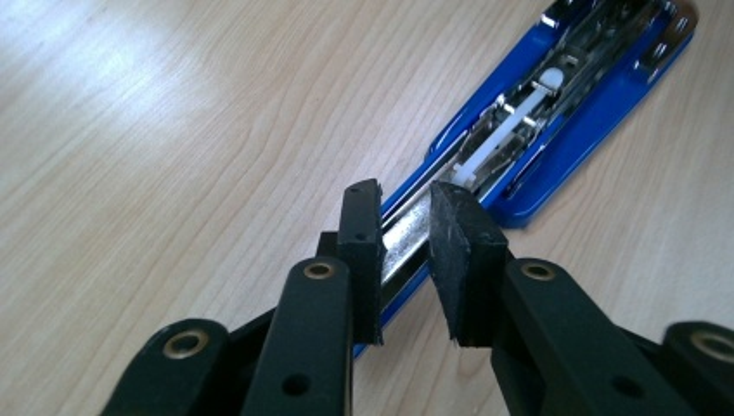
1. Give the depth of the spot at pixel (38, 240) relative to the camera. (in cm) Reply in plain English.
The spot at pixel (38, 240) appears at a camera distance of 16.4 cm.
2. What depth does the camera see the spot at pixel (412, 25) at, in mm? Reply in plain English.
The estimated depth of the spot at pixel (412, 25) from the camera is 193 mm.
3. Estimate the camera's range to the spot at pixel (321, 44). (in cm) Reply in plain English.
Looking through the camera, the spot at pixel (321, 44) is about 19.3 cm away.
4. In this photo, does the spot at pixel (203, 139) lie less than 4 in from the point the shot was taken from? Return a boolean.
false
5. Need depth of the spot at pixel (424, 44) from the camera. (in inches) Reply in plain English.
The distance between the lens and the spot at pixel (424, 44) is 7.3 in.
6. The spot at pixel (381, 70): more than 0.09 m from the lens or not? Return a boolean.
true
